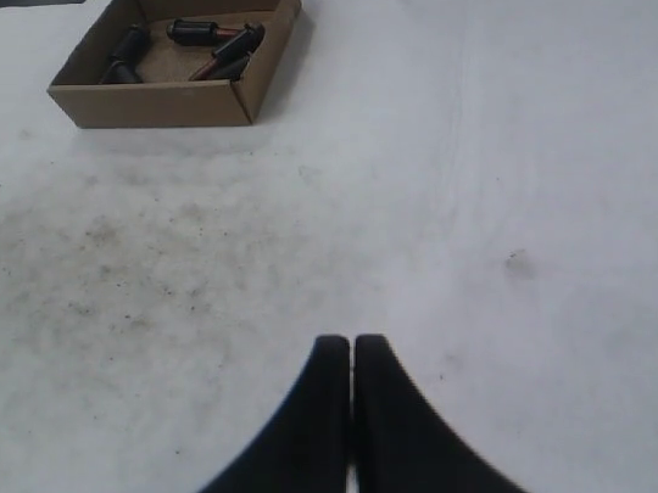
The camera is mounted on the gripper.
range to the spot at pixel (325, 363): 103 mm.
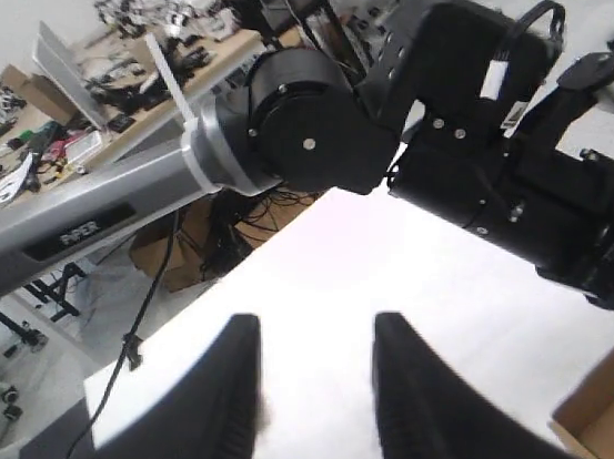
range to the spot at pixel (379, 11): 3257 mm.
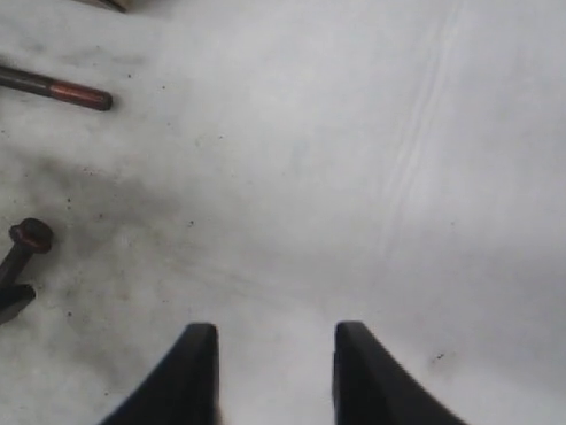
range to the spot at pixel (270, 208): 269 mm.
